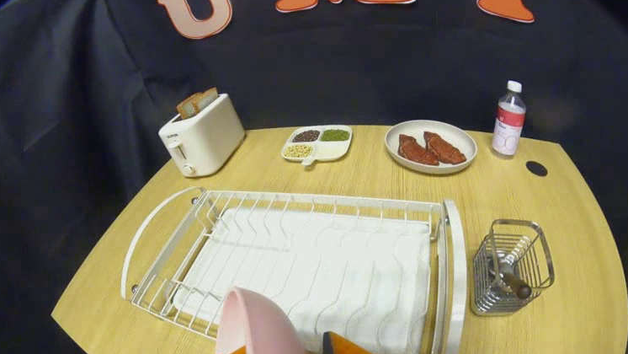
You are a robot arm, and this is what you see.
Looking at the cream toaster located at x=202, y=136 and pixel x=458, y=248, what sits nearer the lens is pixel x=458, y=248.
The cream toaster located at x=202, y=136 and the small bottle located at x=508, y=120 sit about 63 cm from each other.
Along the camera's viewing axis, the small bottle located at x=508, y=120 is 44 cm out.
